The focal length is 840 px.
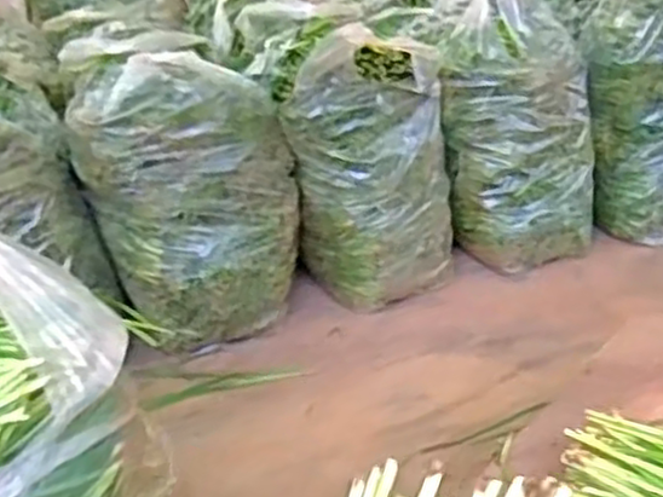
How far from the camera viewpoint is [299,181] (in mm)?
1593

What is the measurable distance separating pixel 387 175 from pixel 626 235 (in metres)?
0.575

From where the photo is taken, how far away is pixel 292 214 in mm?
1595

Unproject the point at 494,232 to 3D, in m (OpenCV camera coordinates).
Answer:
(0.330, -0.033, 1.681)

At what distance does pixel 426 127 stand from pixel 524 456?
97.4 cm

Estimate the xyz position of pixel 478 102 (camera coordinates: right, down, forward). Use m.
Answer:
(0.282, -0.278, 1.609)

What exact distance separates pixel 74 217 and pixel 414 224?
1.948 ft

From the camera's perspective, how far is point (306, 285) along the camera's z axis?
172.1 centimetres

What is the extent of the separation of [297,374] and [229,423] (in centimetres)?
16.0

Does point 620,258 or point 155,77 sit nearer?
point 155,77

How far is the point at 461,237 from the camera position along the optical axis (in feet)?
5.656

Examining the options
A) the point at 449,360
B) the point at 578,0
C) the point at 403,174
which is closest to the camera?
the point at 449,360

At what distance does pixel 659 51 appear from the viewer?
159.4cm

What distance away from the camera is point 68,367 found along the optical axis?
2.281ft

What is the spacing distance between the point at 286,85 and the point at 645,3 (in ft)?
2.313

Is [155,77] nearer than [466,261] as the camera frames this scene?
Yes

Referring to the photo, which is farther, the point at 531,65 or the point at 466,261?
the point at 466,261

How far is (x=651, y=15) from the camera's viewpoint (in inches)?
62.44

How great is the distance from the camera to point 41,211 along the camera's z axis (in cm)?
147.3

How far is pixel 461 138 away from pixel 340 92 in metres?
0.281

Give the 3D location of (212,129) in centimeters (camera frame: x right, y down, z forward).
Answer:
(-19.5, -19.7, 149.7)

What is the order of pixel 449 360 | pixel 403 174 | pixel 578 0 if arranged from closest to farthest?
pixel 449 360, pixel 403 174, pixel 578 0

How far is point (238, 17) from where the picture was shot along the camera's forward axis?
1.830 m
